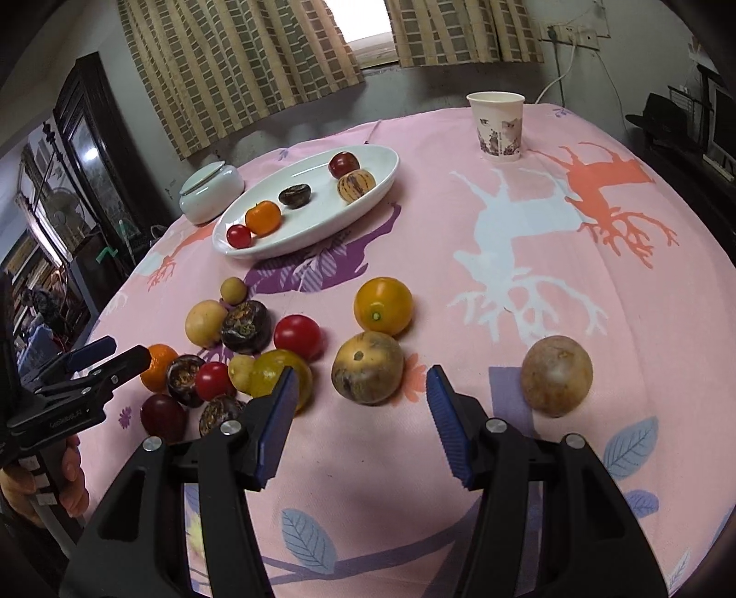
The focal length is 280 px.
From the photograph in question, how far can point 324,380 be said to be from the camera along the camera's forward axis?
0.18m

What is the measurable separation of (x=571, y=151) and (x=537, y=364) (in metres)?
0.33

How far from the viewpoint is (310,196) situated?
36.3 centimetres

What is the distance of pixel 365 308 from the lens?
166 mm

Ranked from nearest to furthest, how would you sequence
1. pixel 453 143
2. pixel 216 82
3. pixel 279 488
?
pixel 279 488
pixel 453 143
pixel 216 82

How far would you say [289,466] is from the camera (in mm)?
141

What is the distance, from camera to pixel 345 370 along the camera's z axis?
14.6 centimetres

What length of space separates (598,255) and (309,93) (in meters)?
1.00

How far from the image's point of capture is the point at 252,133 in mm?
1001

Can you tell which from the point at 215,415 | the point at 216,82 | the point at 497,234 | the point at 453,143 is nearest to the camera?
the point at 215,415

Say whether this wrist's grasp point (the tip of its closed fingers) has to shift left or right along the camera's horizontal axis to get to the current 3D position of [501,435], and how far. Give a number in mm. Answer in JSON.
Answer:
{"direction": "right", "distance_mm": 39}

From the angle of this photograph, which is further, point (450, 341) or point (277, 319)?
point (277, 319)

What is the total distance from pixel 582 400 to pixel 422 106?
3.477 feet

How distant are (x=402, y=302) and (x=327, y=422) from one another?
0.08 metres

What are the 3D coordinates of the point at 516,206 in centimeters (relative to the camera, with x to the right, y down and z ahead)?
(14.1, -8.8, 22.6)

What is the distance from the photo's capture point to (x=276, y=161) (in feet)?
1.75

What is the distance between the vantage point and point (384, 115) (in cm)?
89.2

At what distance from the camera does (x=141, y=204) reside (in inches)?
45.04

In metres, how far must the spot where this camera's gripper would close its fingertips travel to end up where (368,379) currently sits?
0.01

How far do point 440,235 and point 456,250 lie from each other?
0.03 metres

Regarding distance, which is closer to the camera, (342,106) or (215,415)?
(215,415)

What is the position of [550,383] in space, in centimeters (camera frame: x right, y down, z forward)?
(8.6, 3.8, 10.6)

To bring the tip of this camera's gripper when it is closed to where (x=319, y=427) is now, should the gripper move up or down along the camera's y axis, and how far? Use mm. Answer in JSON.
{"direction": "down", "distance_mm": 38}

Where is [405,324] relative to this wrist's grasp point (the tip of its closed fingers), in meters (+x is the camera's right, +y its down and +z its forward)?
(0.024, -0.022, 0.042)

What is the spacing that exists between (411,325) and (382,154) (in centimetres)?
26.2

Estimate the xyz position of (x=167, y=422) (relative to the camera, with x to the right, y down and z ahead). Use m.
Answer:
(-0.148, 0.091, 0.161)

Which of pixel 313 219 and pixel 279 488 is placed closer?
pixel 279 488
